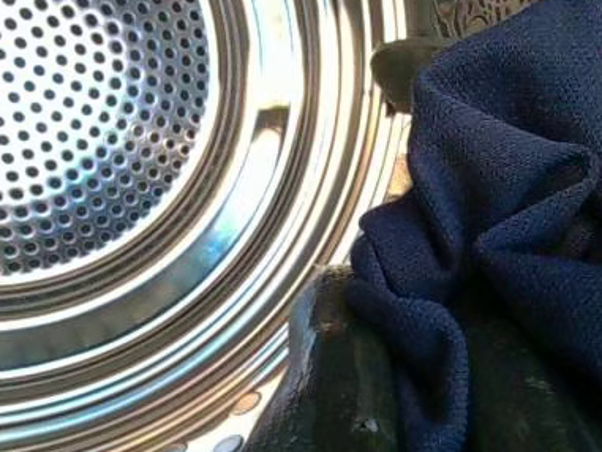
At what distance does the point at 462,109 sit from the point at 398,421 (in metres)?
0.038

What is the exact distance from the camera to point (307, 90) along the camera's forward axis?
0.531 m

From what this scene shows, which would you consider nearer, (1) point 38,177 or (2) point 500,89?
(2) point 500,89

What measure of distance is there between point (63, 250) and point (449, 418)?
46.7 centimetres

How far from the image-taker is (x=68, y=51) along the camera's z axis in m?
0.480

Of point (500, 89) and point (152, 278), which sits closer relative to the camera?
point (500, 89)

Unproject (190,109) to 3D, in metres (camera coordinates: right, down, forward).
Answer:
(-0.085, -0.091, 0.520)

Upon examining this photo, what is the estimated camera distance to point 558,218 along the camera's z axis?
2.81 inches

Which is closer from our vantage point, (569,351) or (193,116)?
(569,351)

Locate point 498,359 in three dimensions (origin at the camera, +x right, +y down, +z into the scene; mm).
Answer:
(21, 14, 66)

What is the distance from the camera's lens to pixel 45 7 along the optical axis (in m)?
0.472

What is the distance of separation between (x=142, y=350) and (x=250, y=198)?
14.4cm

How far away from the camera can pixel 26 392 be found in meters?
0.453

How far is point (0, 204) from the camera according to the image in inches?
18.51

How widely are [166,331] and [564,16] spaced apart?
447 mm

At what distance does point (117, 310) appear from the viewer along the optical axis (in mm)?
494

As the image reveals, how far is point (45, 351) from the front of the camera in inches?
18.46
